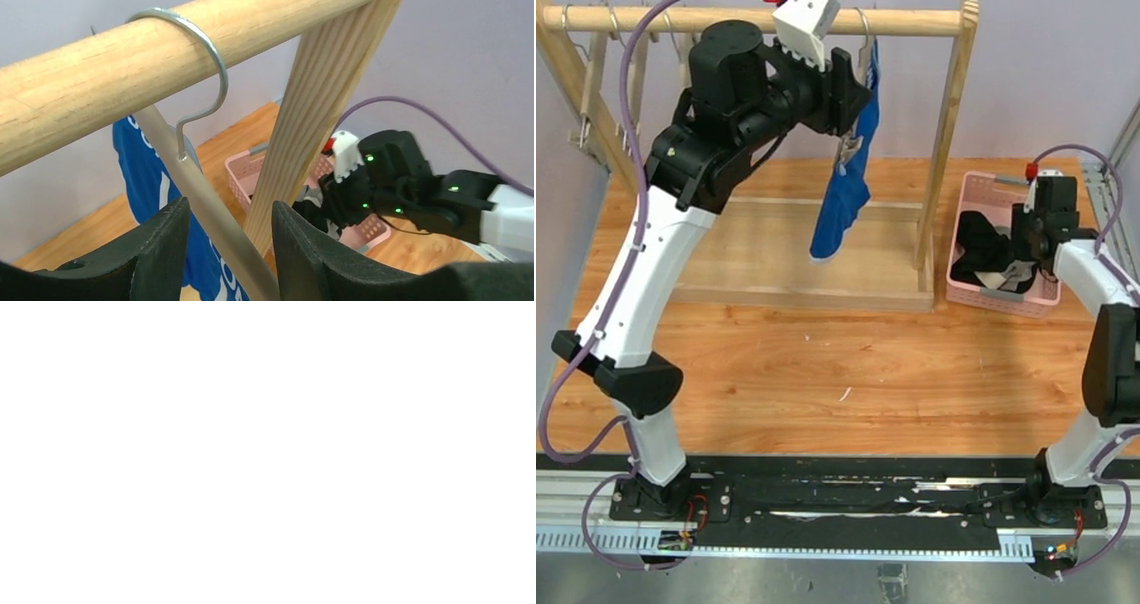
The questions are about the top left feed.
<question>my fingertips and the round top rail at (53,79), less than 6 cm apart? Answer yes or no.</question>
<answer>no</answer>
